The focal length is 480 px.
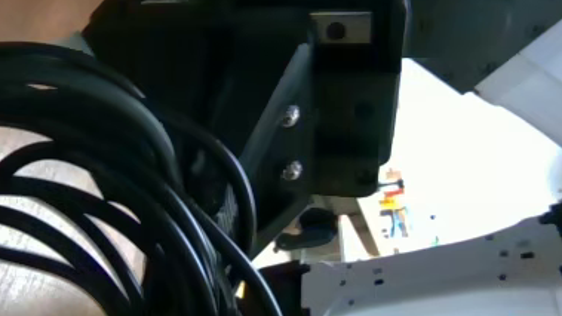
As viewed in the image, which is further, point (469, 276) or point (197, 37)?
point (469, 276)

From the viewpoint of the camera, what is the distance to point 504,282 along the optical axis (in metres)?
0.36

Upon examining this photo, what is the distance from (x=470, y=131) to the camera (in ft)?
8.94

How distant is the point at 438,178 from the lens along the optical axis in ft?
9.39

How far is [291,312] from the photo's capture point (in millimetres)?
414

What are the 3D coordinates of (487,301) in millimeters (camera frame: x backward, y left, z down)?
(-368, -146, 104)

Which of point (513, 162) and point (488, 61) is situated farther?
point (513, 162)

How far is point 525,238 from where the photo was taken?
0.38 metres

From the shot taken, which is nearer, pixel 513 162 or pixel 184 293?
pixel 184 293

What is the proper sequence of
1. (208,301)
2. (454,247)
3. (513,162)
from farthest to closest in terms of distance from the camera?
1. (513,162)
2. (454,247)
3. (208,301)

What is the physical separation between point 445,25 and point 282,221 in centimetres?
11.2

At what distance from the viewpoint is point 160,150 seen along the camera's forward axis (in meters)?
0.10

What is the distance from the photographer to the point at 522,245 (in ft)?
1.22

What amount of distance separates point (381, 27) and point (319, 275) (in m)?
0.31

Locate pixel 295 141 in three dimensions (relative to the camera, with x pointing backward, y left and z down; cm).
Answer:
(-14.8, -0.4, -0.5)

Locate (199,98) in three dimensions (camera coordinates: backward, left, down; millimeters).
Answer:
(-130, 22, -16)

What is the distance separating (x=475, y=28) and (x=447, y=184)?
110.47 inches

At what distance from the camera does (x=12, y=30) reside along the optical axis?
358 millimetres

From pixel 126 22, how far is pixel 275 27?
44 millimetres

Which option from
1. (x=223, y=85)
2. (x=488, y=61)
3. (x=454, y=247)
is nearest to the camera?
(x=223, y=85)

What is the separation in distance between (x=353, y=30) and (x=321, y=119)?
1.22 inches

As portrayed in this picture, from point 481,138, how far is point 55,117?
9.429 ft

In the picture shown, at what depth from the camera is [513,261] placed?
0.37 m
